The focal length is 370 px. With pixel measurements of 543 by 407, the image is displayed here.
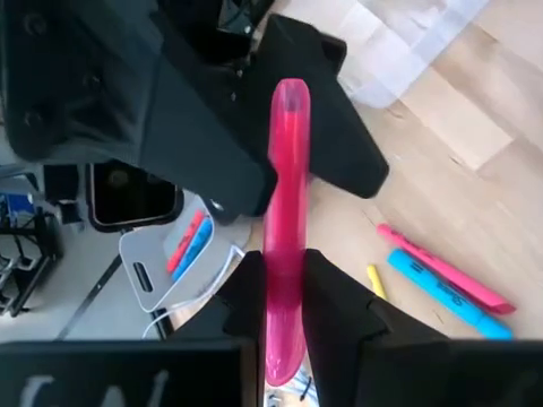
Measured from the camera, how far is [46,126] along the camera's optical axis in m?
0.100

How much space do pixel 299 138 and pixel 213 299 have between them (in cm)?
4.7

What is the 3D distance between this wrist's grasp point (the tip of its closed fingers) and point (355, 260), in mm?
318

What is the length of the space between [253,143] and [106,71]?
5.1 centimetres

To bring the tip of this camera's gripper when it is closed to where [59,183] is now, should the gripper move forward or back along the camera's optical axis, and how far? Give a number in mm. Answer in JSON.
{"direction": "forward", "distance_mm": 40}

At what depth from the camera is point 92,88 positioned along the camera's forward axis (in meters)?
0.102

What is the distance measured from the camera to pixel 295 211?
0.098 metres

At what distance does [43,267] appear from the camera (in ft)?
9.013

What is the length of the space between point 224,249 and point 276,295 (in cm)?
39.2

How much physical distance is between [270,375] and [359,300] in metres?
0.048

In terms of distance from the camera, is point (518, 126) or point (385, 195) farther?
point (385, 195)

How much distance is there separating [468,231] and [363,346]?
13.09 inches

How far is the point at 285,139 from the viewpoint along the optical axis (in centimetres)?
9.6

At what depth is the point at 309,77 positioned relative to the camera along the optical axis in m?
0.123

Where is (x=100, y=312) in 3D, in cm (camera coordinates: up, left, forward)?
(-73.0, 114.7, 237.1)

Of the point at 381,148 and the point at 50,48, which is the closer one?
the point at 50,48

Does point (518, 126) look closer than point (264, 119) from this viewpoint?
No

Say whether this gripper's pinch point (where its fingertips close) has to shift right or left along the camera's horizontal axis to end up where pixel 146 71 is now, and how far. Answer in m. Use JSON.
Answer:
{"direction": "left", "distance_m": 0.033}

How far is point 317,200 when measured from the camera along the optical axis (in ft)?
1.472

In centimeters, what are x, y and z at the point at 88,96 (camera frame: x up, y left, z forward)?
(3.1, 5.3, 10.2)

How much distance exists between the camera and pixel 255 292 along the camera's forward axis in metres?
0.078

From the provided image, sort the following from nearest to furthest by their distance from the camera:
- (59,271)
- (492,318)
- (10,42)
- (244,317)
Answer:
(244,317), (10,42), (492,318), (59,271)

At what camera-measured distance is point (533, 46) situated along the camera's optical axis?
32.9 centimetres

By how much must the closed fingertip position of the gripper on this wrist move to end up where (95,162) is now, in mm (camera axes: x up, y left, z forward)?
(33, 61, 6)

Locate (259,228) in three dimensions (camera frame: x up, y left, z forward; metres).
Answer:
(-0.035, 0.017, 0.499)

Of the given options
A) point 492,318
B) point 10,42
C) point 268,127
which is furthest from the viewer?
point 492,318

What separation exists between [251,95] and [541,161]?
29.0 cm
